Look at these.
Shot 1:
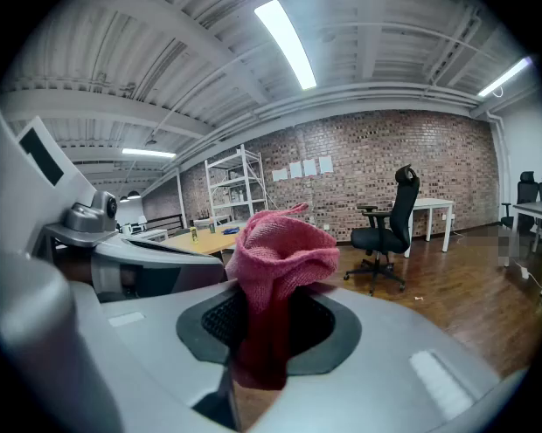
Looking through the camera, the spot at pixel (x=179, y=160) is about 323 centimetres away.
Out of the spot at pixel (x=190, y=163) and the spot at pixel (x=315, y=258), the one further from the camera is the spot at pixel (x=190, y=163).
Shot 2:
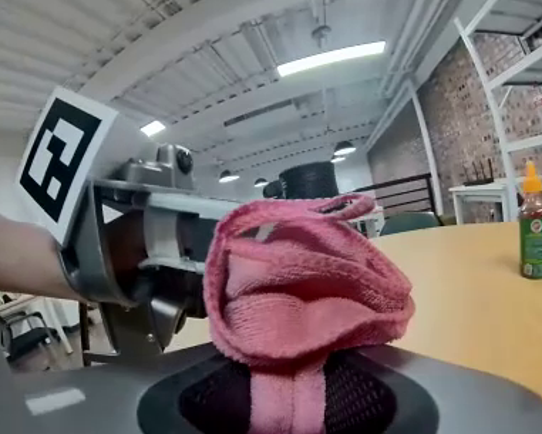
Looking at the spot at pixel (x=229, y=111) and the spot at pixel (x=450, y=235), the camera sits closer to the spot at pixel (x=450, y=235).
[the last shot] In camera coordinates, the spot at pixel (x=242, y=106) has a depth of 342 centimetres.
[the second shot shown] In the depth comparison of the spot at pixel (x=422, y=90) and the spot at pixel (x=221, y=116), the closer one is the spot at pixel (x=422, y=90).
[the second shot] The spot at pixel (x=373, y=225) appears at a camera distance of 211 centimetres.
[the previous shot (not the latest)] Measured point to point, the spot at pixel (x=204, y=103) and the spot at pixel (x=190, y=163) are 218 centimetres apart.
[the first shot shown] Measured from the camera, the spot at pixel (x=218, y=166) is 258 centimetres away.
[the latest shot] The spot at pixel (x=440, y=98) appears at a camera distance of 221 centimetres.
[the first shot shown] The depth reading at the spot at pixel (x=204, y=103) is 184 centimetres.
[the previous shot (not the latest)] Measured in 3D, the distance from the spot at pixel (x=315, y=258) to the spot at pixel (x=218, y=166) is 295 centimetres.
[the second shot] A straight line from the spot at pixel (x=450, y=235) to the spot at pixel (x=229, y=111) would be 373 centimetres long.
